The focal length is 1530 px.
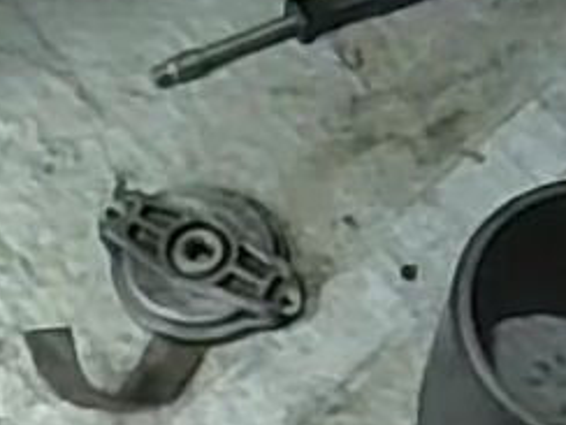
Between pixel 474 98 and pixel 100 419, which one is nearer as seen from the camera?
pixel 100 419

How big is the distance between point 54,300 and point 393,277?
5.80 inches

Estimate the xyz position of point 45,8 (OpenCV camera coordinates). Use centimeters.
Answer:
(-11.3, -9.7, 73.1)

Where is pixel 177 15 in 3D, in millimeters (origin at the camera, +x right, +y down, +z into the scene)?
(-50, -94, 731)

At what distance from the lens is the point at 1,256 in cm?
66.8

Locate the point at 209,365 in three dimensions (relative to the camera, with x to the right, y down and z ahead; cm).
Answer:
(-3.1, 6.5, 64.8)

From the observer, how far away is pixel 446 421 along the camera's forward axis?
608 millimetres

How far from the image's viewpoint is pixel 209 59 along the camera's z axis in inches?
28.11

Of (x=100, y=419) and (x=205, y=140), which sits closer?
(x=100, y=419)

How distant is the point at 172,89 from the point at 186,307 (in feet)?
0.384

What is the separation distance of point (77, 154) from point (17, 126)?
32 millimetres

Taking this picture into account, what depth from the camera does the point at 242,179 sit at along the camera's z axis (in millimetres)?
688

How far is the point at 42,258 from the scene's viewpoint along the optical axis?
2.192 feet

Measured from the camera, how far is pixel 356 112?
70.8 centimetres

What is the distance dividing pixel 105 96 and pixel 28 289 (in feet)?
0.331

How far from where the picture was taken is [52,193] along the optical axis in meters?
0.683

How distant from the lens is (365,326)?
0.660m

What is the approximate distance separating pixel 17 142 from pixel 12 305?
80 millimetres

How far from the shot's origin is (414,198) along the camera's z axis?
689 millimetres

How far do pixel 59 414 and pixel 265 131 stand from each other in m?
0.161
